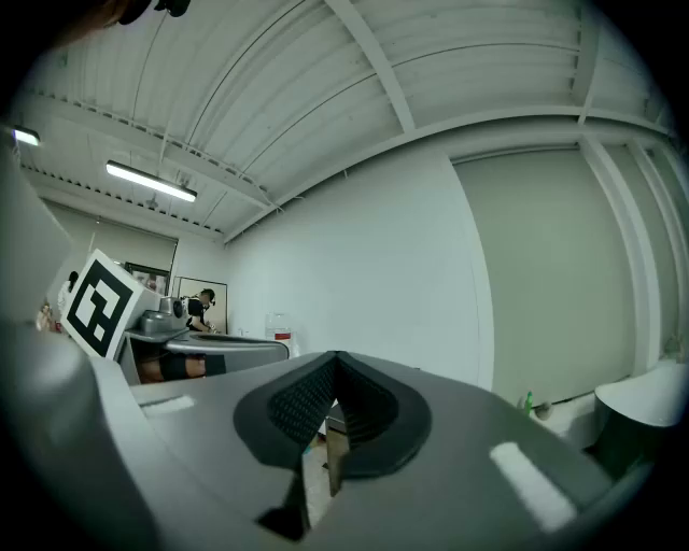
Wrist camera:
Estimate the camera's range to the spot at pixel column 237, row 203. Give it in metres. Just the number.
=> 2.284
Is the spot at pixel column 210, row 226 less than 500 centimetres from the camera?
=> Yes.
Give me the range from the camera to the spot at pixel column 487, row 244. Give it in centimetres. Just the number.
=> 99.3
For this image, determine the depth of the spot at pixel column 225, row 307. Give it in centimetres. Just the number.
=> 284.6
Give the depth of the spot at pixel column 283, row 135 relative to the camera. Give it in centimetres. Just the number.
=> 128.2
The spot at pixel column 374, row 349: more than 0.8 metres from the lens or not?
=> Yes.
